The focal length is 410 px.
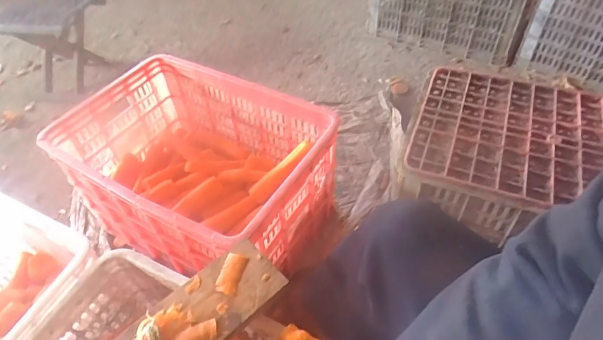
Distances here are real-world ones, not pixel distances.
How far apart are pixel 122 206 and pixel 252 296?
365 mm

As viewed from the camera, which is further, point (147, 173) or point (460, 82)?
point (147, 173)

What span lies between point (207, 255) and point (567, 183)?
0.616 m

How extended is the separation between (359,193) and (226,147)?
1.160 feet

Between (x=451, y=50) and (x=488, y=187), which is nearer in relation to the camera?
(x=488, y=187)

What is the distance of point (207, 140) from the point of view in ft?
3.594

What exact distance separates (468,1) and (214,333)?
4.000ft

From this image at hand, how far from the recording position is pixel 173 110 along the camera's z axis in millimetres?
1035

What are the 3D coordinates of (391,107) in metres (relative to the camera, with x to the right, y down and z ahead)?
(0.265, -0.183, 1.206)

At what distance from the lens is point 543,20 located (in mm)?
1155

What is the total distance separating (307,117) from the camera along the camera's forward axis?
835 millimetres

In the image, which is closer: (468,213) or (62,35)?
(468,213)

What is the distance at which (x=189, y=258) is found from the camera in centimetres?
77.0

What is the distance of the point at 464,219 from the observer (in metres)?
0.715

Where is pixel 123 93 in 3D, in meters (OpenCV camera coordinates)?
(-0.384, -0.165, 0.886)

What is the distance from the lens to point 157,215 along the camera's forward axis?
0.678m

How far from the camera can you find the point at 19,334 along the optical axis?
56.2 cm

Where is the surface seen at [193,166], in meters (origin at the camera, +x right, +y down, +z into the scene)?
(-0.252, -0.008, 0.952)

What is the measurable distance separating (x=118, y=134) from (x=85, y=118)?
0.099 meters

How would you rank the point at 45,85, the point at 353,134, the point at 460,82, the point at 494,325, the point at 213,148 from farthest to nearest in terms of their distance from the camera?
the point at 45,85
the point at 353,134
the point at 213,148
the point at 460,82
the point at 494,325

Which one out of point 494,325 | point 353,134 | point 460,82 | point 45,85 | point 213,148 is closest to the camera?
point 494,325

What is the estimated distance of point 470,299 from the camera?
36.8 cm

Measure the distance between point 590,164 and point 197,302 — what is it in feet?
2.188
